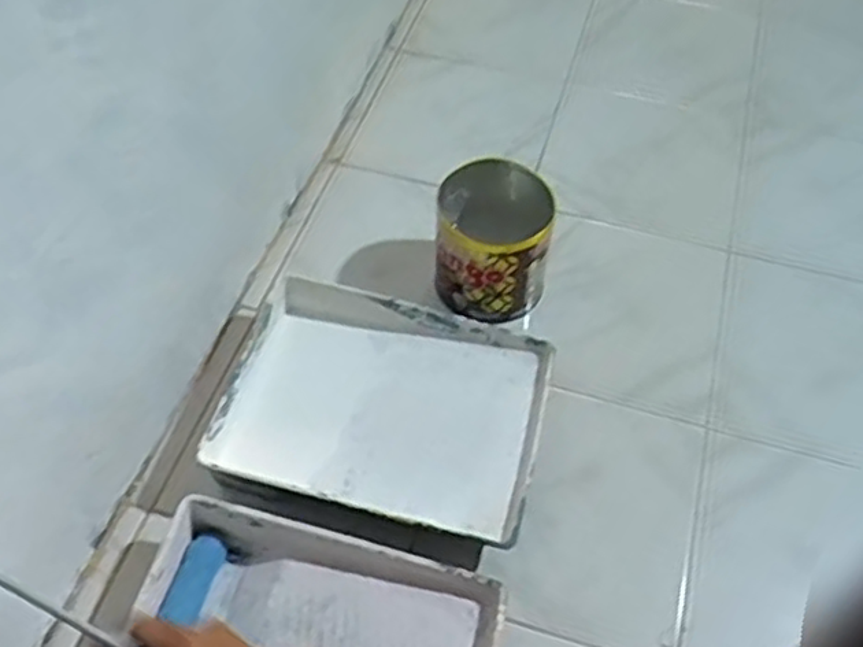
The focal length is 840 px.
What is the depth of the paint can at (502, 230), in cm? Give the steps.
Opposite edges: (494, 158), (494, 324)
Physical size ≈ 22.1 cm
Size in the image = 324 - 158 = 166 px
Depth = focal length · physical size / size in the image = 840 · 22.1 / 166 = 111.8 cm
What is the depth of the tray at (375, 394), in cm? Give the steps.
Opposite edges: (239, 367), (537, 447)
Physical size ≈ 37.2 cm
Size in the image = √((537 - 239)² + (447 - 367)²) = 309 px
Depth = focal length · physical size / size in the image = 840 · 37.2 / 309 = 101.1 cm
